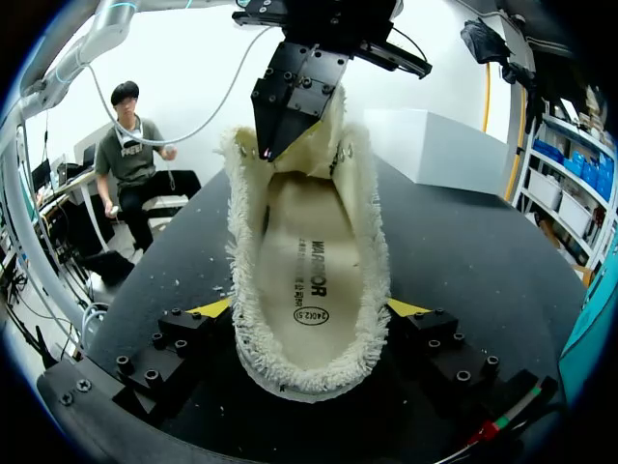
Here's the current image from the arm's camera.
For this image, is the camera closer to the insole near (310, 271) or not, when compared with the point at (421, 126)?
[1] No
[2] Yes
2
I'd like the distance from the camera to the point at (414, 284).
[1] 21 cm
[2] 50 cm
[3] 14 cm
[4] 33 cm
3
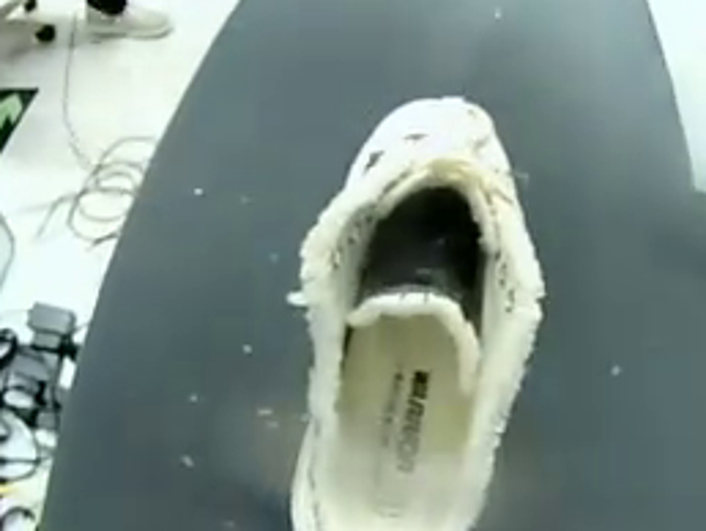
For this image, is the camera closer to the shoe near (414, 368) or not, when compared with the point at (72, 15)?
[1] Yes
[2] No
1
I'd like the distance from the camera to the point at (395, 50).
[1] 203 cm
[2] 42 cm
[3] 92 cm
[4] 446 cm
2
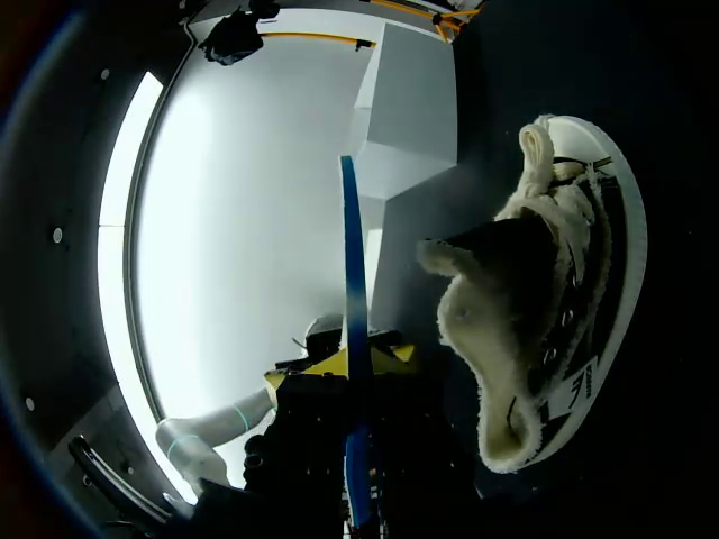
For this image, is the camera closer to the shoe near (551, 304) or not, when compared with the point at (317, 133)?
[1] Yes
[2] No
1
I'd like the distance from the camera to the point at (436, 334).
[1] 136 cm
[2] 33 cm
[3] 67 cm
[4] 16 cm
2
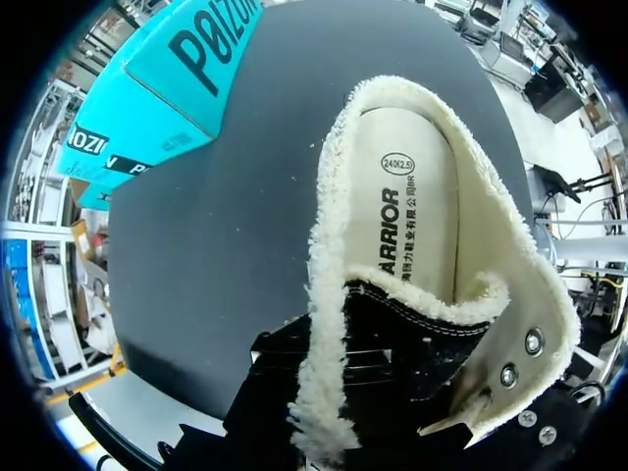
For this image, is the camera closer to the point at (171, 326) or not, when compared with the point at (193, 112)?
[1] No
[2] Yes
1
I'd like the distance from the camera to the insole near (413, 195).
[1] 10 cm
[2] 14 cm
2
